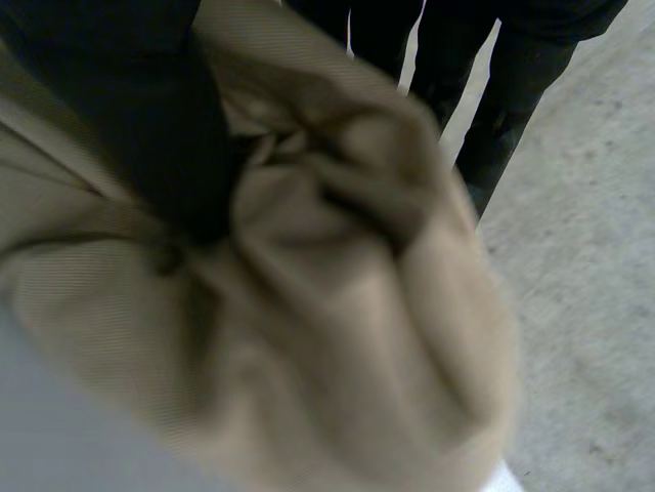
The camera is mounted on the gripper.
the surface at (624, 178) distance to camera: 54.2 cm
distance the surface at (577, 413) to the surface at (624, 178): 32.0 cm
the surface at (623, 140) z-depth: 54.9 cm
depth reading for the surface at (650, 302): 51.0 cm
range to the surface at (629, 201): 53.5 cm
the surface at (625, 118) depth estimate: 55.2 cm
